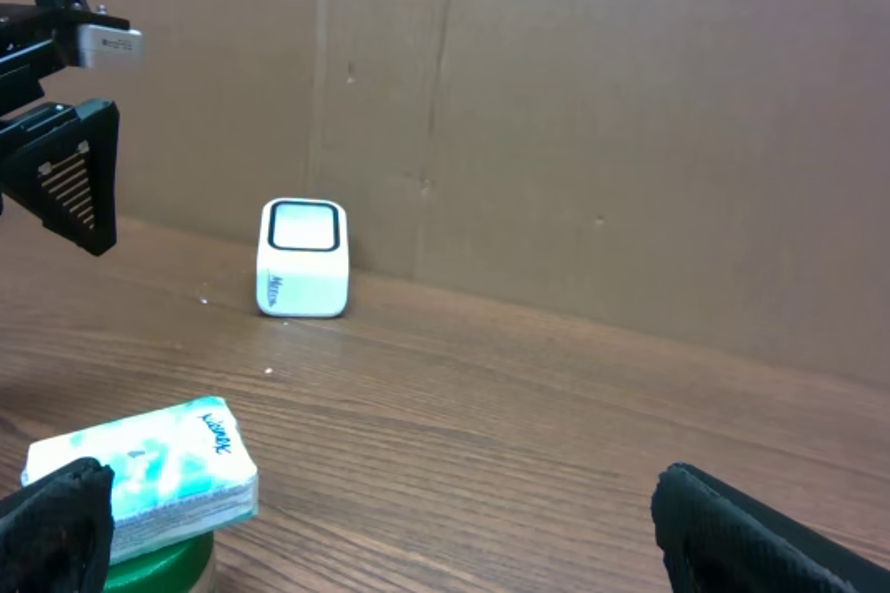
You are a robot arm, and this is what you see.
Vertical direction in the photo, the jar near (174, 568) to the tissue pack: up.
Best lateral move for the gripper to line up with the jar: left.
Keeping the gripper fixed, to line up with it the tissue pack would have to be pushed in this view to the right.
